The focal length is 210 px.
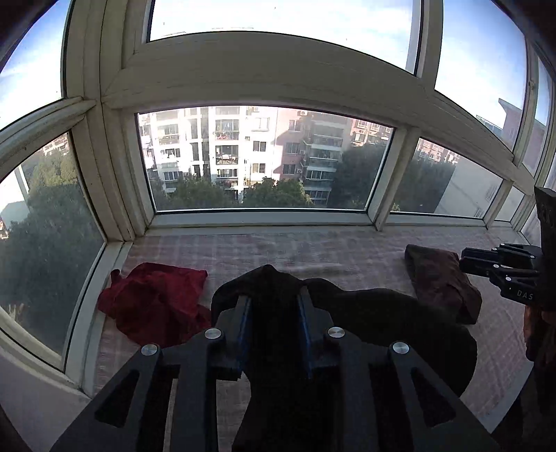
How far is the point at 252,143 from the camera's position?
0.44 m

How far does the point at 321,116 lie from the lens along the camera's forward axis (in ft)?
1.36

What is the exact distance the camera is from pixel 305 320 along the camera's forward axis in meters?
0.09

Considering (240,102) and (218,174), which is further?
(218,174)

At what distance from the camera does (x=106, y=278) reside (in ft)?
1.16

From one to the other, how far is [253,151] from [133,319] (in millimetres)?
421

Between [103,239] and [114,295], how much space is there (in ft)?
0.61

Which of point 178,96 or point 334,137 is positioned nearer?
point 178,96

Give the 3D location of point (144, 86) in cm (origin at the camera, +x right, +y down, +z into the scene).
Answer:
(-22.9, -26.4, 25.8)

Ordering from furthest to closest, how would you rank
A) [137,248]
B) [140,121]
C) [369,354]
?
[137,248] → [140,121] → [369,354]

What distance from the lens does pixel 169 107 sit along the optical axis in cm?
33.3

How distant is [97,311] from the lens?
29.7cm

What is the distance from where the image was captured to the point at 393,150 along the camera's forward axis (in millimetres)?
461

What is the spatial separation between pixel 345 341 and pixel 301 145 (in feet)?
1.52

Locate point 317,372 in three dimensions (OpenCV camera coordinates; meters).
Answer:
(0.015, 0.046, 0.062)

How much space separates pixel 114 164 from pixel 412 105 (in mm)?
656

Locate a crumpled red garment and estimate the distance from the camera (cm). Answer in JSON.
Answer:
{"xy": [156, 303], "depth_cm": 31.5}

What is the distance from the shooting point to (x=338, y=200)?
584mm
